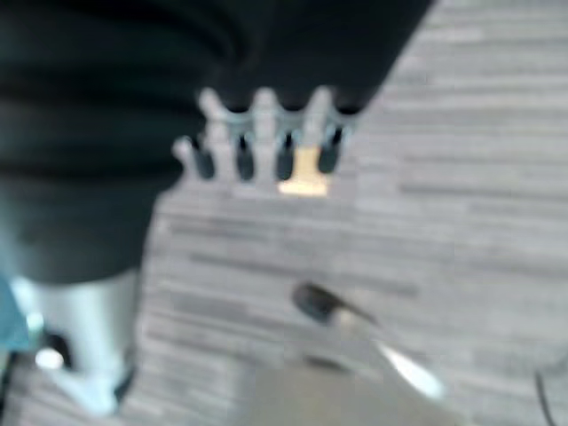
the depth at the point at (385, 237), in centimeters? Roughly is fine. 62 centimeters
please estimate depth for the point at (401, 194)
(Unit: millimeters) 624 millimeters
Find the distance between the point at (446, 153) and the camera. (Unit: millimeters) 611 millimeters
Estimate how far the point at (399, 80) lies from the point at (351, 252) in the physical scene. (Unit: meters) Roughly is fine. 0.43 meters
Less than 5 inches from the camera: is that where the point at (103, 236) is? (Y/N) Y
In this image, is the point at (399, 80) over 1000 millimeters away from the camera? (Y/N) N
